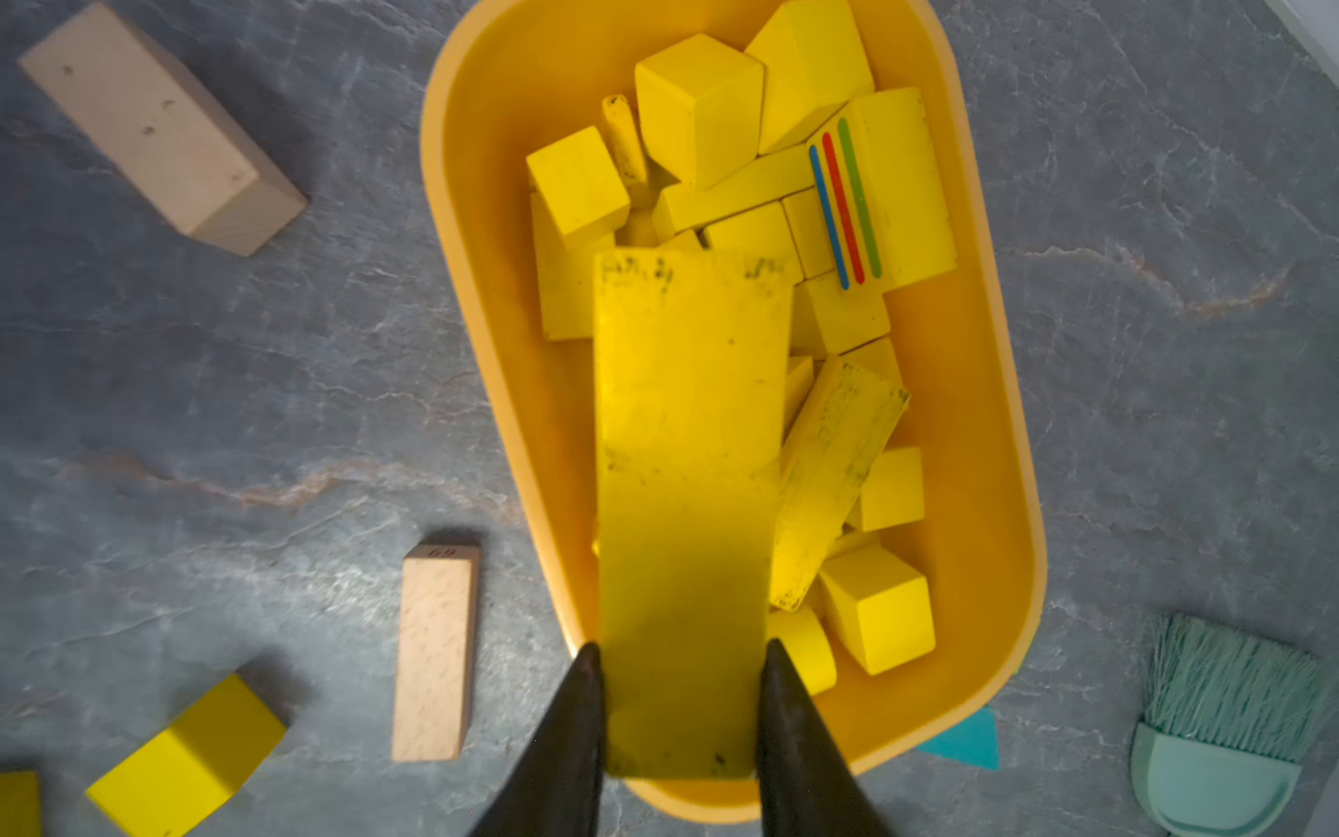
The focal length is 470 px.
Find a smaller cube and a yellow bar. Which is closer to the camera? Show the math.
Smaller cube: pixel (876, 591), depth ≈ 18.1 cm
Yellow bar: pixel (690, 312), depth ≈ 7.1 cm
Compare the depths: 7.1 < 18.1
Closer: yellow bar
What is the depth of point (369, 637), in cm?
18.9
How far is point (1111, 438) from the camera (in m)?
0.249
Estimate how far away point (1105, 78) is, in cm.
23.6
